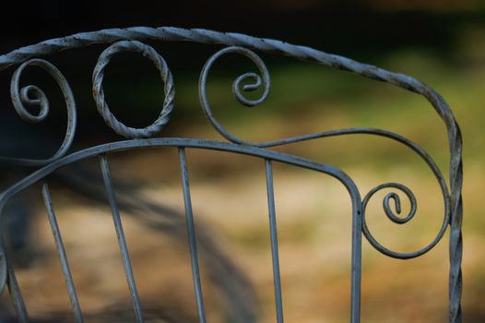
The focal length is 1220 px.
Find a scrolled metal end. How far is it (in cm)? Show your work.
Location: (42, 104)
Edge pixels: (32, 59), (53, 160)
Apparent span = √((53 - 32)² + (160 - 59)²) = 103 px
Physical span ≈ 11.3 cm
Distance = focal length · physical span / apparent span = 1220 · 11.3 / 103 = 133.8 cm
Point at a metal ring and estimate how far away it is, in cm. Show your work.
Location: (100, 90)
Edge pixels: (121, 41), (145, 137)
Apparent span = √((145 - 121)² + (137 - 41)²) = 99 px
Physical span ≈ 11.2 cm
Distance = focal length · physical span / apparent span = 1220 · 11.2 / 99 = 138.0 cm
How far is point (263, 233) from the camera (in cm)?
179.9
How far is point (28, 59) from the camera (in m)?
1.386
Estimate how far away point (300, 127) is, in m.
1.838
